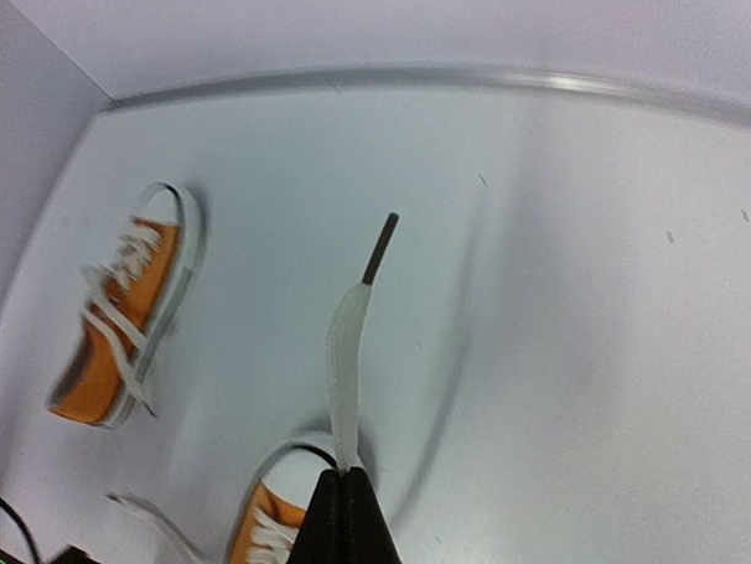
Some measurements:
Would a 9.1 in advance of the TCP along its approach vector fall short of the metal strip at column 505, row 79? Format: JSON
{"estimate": true}
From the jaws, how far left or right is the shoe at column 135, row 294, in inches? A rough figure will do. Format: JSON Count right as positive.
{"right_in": -8}
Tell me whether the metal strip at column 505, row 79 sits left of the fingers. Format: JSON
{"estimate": false}
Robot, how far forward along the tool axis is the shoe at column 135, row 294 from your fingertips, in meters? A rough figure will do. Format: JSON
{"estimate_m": 0.25}
